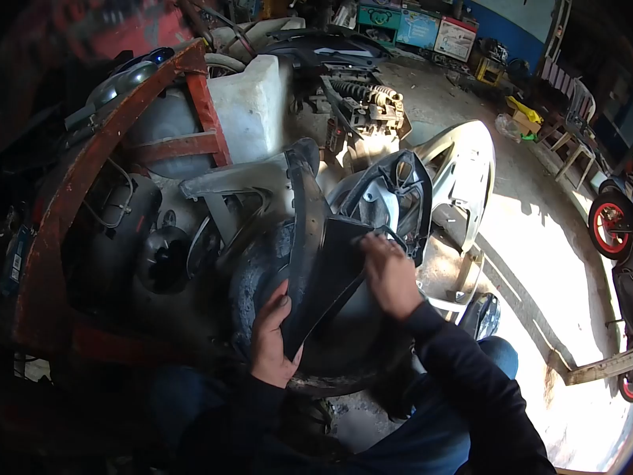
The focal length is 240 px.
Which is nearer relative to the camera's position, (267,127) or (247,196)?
(247,196)

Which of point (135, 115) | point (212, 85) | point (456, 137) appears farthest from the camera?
point (212, 85)

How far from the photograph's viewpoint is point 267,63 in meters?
0.707

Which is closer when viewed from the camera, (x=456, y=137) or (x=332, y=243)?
(x=332, y=243)

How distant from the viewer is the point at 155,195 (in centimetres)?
78.2

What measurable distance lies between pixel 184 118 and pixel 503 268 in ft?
4.853

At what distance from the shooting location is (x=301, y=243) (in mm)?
376

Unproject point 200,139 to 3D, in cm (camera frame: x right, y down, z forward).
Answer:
(-41.0, -35.4, 74.8)

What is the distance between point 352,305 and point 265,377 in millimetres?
353

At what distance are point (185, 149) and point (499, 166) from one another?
1698 mm

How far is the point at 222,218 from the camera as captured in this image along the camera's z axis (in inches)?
26.45

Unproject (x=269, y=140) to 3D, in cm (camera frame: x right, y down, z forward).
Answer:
(-18.4, -38.7, 90.1)

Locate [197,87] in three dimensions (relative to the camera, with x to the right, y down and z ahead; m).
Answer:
(-0.365, -0.470, 0.583)

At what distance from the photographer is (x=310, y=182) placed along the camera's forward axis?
1.565 feet

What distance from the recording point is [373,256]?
368mm

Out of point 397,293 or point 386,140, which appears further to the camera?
point 386,140

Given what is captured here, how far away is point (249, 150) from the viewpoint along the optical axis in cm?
92.1

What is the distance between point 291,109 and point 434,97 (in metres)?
1.091

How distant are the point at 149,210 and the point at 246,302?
54.2 centimetres

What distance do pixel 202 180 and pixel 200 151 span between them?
0.204m

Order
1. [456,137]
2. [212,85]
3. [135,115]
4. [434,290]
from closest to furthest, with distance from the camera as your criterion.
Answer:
[135,115] → [456,137] → [212,85] → [434,290]

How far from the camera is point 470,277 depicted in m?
0.853

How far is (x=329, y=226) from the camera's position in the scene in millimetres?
436
